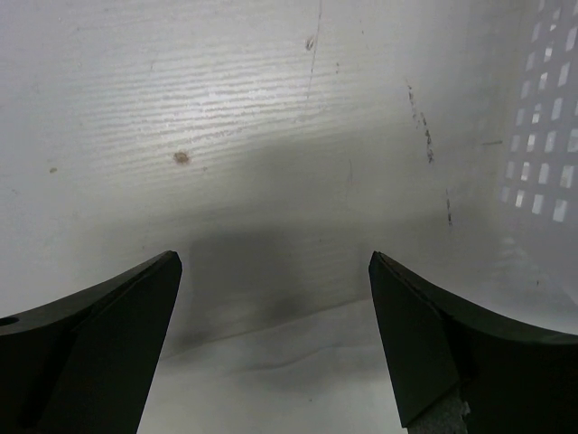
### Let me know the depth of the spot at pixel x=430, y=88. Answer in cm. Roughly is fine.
Close to 16 cm.

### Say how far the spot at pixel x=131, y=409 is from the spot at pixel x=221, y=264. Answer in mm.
Straight line: 71 mm.

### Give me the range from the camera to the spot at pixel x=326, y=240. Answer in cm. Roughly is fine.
Roughly 17 cm.

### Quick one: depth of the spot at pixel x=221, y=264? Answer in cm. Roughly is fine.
About 16 cm from the camera.

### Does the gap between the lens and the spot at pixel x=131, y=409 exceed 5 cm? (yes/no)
yes

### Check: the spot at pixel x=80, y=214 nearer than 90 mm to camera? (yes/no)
no

